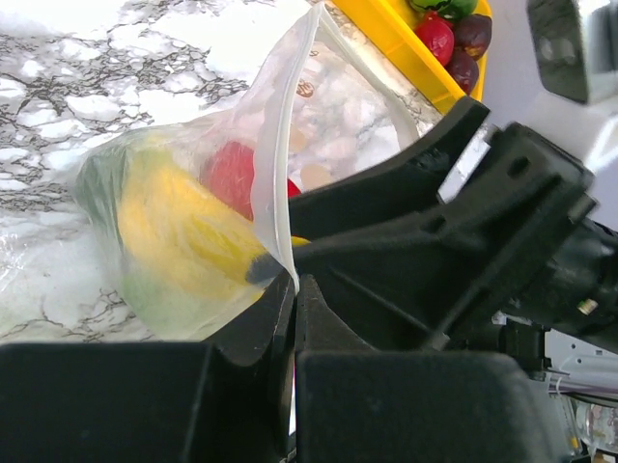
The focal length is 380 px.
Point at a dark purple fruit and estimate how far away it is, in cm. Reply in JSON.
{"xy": [462, 68], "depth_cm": 60.5}
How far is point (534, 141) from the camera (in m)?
0.131
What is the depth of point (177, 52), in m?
0.371
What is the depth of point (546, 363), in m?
0.510
